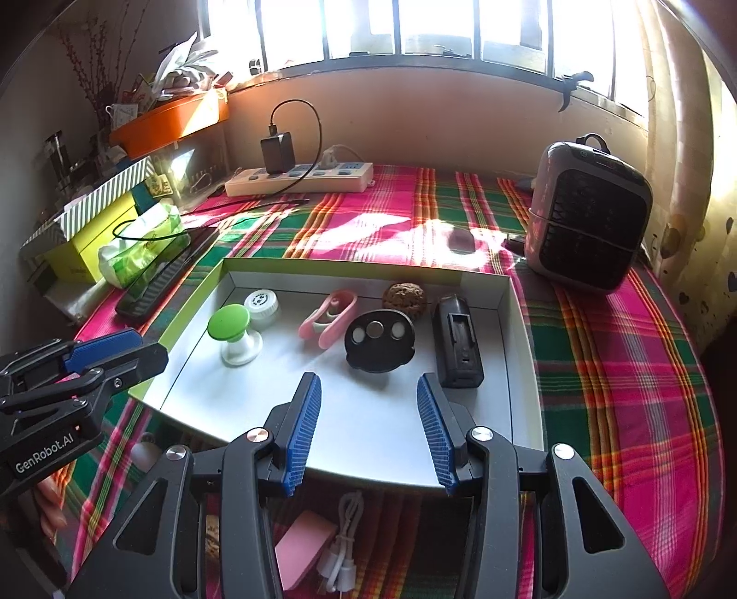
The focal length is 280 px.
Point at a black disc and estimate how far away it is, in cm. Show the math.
Pixel: (380, 341)
Edge pixels: (344, 341), (414, 341)
Size in pixels = 414 − 344 = 70 px
Actual size ≈ 4.5 cm
Depth = focal length × actual size / size in pixels = 280 × 4.5 / 70 = 18.0 cm
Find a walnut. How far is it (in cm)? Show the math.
Pixel: (406, 297)
Edge pixels: (386, 290), (426, 307)
Size in pixels = √((426 − 386)² + (307 − 290)²) = 43 px
Actual size ≈ 3.1 cm
Depth = focal length × actual size / size in pixels = 280 × 3.1 / 43 = 20.2 cm
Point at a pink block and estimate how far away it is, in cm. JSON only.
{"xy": [304, 549], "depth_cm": 9.3}
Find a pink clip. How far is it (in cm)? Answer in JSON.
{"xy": [328, 318], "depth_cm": 20.2}
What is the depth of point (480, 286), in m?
0.200
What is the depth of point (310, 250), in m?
0.284
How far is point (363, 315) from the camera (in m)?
0.186
